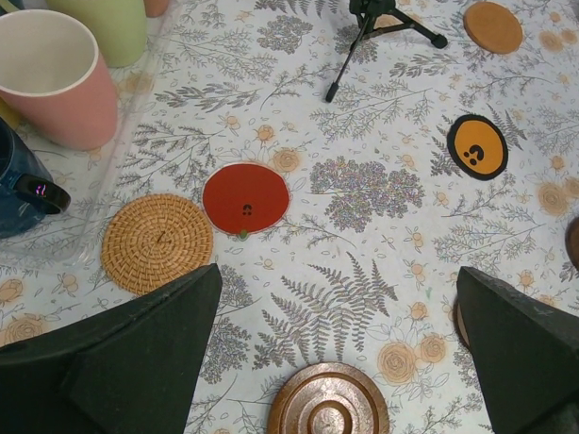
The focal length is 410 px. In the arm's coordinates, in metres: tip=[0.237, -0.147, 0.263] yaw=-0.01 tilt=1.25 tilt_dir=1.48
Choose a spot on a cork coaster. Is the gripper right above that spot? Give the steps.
Cork coaster: at (159, 234)
Going straight down, the gripper lands at: (278, 339)
Gap right in the image ≈ -0.118 m
Gap up in the image ≈ 0.093 m
Image right, in the arm's axes = (cos(yaw), sin(yaw)) = (cos(-0.01), sin(-0.01)) = (1.000, -0.010)
Image up, in the arm's axes = (-sin(yaw), cos(yaw)) = (0.010, 1.000)
Move = gap right * image right + gap up * image up = -0.118 * (1.000, -0.010) + 0.093 * (0.010, 1.000) = (-0.117, 0.094) m
Target = tip + move = (0.237, -0.147) + (-0.117, 0.094) = (0.120, -0.053) m
Distance to move = sqrt((-0.117)^2 + 0.094^2) = 0.150 m
Lined up (within 0.02 m)? 0.150 >= 0.02, so no
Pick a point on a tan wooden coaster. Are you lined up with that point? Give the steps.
Tan wooden coaster: at (328, 410)
Going straight down, the gripper lands at: (278, 339)
Gap right in the image ≈ 0.048 m
Gap up in the image ≈ -0.062 m
Image right, in the arm's axes = (cos(yaw), sin(yaw)) = (cos(-0.01), sin(-0.01)) = (1.000, -0.010)
Image up, in the arm's axes = (-sin(yaw), cos(yaw)) = (0.010, 1.000)
Move = gap right * image right + gap up * image up = 0.048 * (1.000, -0.010) + (-0.062) * (0.010, 1.000) = (0.047, -0.062) m
Target = tip + move = (0.237, -0.147) + (0.047, -0.062) = (0.284, -0.209) m
Distance to move = sqrt(0.047^2 + (-0.062)^2) = 0.078 m
Lined up (within 0.02 m)? 0.078 >= 0.02, so no
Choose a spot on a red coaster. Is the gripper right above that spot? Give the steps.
Red coaster: at (245, 193)
Going straight down, the gripper lands at: (278, 339)
Gap right in the image ≈ -0.042 m
Gap up in the image ≈ 0.144 m
Image right, in the arm's axes = (cos(yaw), sin(yaw)) = (cos(-0.01), sin(-0.01)) = (1.000, -0.010)
Image up, in the arm's axes = (-sin(yaw), cos(yaw)) = (0.010, 1.000)
Move = gap right * image right + gap up * image up = -0.042 * (1.000, -0.010) + 0.144 * (0.010, 1.000) = (-0.041, 0.144) m
Target = tip + move = (0.237, -0.147) + (-0.041, 0.144) = (0.196, -0.003) m
Distance to move = sqrt((-0.041)^2 + 0.144^2) = 0.150 m
Lined up (within 0.02 m)? 0.150 >= 0.02, so no
